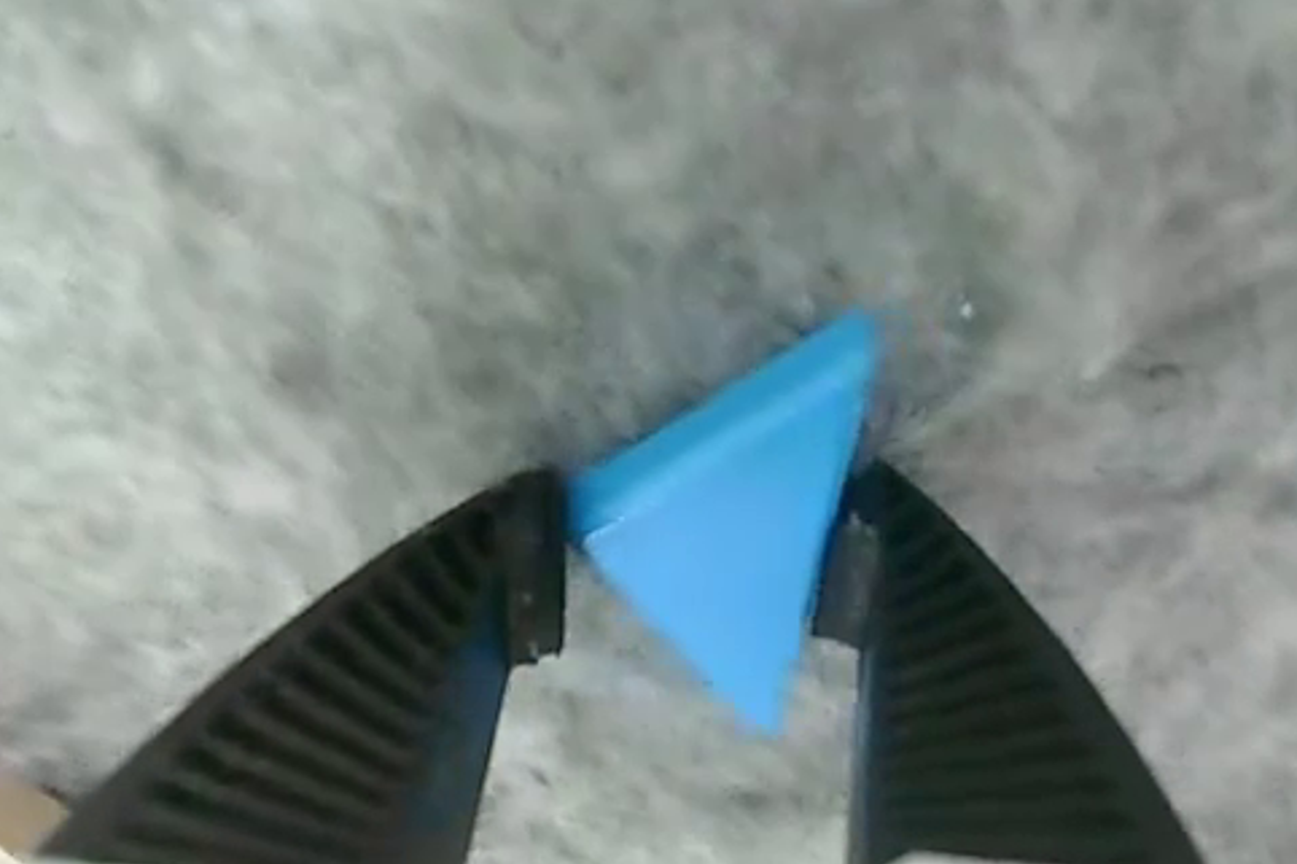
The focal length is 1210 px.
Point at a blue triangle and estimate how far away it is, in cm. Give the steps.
Location: (735, 480)
Edges: (599, 465), (830, 527)
Apparent span = sqrt((830 - 599)**2 + (527 - 465)**2) = 239 px
True span ~ 2.2 cm
Depth = focal length * true span / apparent span = 1210 * 2.2 / 239 = 11.1 cm
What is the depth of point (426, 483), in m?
0.118
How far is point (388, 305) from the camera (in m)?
0.109
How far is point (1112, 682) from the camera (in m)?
0.127
